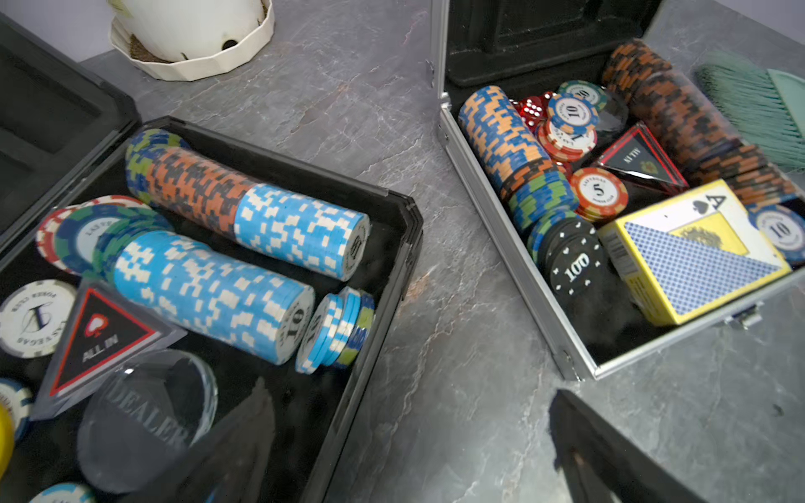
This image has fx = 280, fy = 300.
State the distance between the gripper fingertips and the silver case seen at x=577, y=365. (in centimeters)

About 11.4 cm from the silver case seen at x=577, y=365.

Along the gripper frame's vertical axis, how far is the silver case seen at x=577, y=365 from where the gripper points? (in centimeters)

For the arm to point straight at the silver case seen at x=577, y=365, its up/down shift in gripper coordinates is 3.7 cm down.

